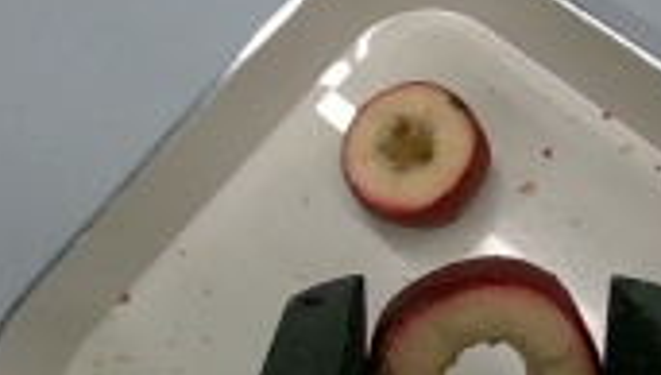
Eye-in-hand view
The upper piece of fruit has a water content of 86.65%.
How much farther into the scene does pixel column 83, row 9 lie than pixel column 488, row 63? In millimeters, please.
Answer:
approx. 47 millimetres
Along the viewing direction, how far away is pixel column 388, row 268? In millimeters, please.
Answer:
approx. 178 millimetres
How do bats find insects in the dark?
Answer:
Many bats use echolocation, making calls and listening for the echoes.
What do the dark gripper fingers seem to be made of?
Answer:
Black plastic or rubber
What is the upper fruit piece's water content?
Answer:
86.65%
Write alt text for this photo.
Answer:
Two cut pieces of red-skinned fruit on a pale tray, one between a gripper's dark fingers.
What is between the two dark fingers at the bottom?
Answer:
A cored piece of red-skinned fruit
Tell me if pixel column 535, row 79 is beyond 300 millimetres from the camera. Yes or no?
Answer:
no
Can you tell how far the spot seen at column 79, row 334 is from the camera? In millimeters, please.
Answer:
approx. 196 millimetres
